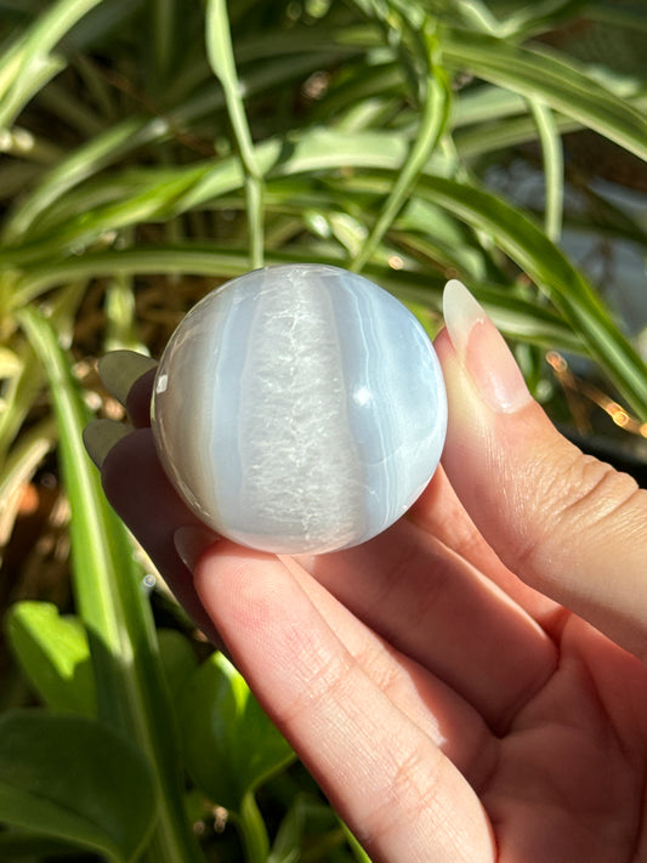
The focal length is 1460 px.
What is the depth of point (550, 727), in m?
0.27
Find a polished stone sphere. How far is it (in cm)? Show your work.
Position in the image: (300, 409)
Edges: (154, 421), (446, 399)
Apparent size = sqrt((446 - 154)^2 + (421 - 399)^2) = 293 px
Physical size: about 4.5 cm
Distance from the camera = focal length * physical size / apparent size = 1460 * 4.5 / 293 = 22.4 cm
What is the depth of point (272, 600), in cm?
24.0
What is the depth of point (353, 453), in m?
0.22
